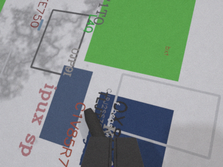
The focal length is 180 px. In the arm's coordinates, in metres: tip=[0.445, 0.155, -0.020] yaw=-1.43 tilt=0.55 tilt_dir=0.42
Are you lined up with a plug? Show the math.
Plug: pixel (93, 124)
Going straight down, the gripper lands at: (122, 147)
Error right in the picture ≈ -0.019 m
Error up in the picture ≈ 0.015 m
Picture right, in the arm's axes = (cos(yaw), sin(yaw)) = (cos(-1.43), sin(-1.43)) = (0.140, -0.990)
Picture up, in the arm's axes = (-sin(yaw), cos(yaw)) = (0.990, 0.140)
Move = error right × picture right + error up × picture up = -0.019 × (0.140, -0.990) + 0.015 × (0.990, 0.140) = (0.012, 0.021) m
New position = tip + move = (0.445, 0.155) + (0.012, 0.021) = (0.457, 0.176) m
Distance to move = √(0.012² + 0.021²) = 0.024 m
Lined up (within 0.02 m)? 0.024 ≥ 0.02, so no
